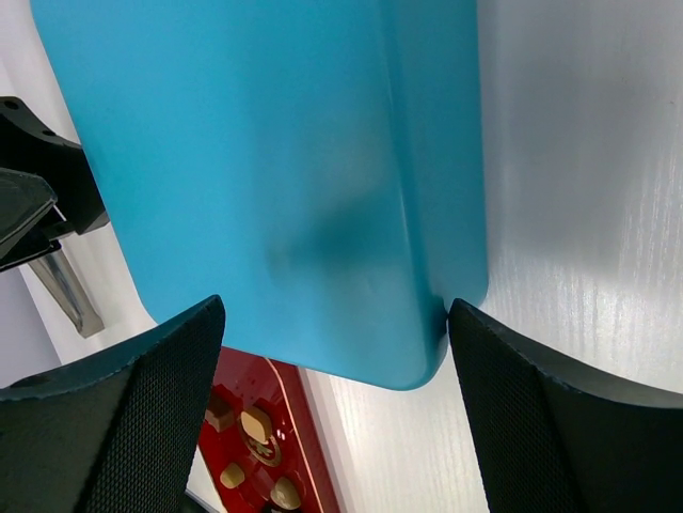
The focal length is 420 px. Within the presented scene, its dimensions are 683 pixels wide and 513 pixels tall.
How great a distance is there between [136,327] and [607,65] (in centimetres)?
47.4

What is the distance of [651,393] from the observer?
0.068 m

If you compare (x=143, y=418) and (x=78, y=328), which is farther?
(x=78, y=328)

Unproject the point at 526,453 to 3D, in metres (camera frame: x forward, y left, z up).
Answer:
(0.087, -0.039, -0.042)

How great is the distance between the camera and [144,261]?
22.1 centimetres

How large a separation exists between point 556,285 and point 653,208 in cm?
4.4

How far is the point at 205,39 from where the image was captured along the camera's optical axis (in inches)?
5.28

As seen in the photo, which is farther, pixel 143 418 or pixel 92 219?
pixel 92 219

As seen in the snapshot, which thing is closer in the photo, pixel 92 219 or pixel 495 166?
pixel 495 166

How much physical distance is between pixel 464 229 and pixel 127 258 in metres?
0.182

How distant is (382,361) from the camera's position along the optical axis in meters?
0.147

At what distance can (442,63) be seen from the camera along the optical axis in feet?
0.423

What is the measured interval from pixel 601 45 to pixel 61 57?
22.1 centimetres

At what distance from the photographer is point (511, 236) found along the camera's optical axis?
17.2 centimetres

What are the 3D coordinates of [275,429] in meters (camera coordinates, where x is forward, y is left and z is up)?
(0.342, 0.055, -0.142)

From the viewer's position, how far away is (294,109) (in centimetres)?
12.5

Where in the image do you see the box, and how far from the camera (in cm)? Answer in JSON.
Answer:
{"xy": [278, 170], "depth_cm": 13.8}

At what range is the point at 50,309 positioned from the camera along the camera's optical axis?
2.150ft
